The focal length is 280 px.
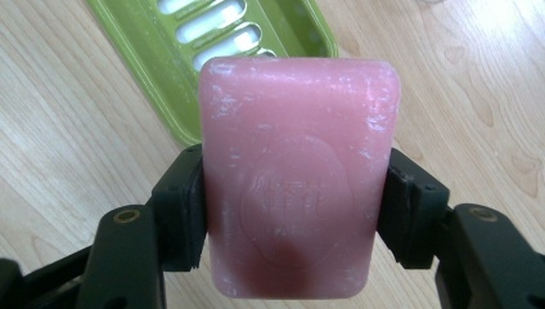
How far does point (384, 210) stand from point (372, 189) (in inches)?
0.46

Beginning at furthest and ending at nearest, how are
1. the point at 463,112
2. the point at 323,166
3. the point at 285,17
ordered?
the point at 463,112, the point at 285,17, the point at 323,166

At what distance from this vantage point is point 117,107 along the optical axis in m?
0.159

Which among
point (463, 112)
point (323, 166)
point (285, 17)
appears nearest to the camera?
point (323, 166)

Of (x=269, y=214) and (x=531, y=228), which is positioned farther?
(x=531, y=228)

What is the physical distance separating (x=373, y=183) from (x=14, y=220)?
19.5 centimetres

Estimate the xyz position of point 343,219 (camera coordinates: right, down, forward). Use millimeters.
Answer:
(19, 17, 72)

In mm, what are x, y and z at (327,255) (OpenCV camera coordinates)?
(15, 27, 76)

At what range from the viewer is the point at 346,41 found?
17.7cm

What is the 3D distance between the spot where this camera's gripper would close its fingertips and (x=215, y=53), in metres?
0.085

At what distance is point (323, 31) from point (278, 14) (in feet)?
0.099

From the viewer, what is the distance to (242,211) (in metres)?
0.072

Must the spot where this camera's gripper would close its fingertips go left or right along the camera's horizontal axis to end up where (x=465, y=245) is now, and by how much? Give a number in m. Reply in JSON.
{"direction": "right", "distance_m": 0.033}

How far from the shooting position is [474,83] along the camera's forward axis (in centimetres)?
18.7

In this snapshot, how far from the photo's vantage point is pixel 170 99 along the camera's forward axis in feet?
0.429

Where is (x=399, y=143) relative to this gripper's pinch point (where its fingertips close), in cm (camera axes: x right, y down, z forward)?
(7.5, -1.6, 7.1)

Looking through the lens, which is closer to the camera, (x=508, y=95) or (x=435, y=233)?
(x=435, y=233)

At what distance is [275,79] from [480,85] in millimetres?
192

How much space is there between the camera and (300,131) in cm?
6.4

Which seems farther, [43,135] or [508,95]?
[508,95]

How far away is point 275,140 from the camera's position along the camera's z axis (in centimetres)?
6.5

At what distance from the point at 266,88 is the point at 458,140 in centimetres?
18.0

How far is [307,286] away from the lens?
0.080m

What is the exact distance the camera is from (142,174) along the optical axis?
16.3 centimetres

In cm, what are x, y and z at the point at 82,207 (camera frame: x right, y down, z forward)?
(-10.9, 3.1, 16.1)

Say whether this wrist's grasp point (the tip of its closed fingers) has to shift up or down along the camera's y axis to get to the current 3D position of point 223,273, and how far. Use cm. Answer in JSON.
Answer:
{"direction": "down", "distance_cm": 2.5}

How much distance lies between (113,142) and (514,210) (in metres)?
0.271
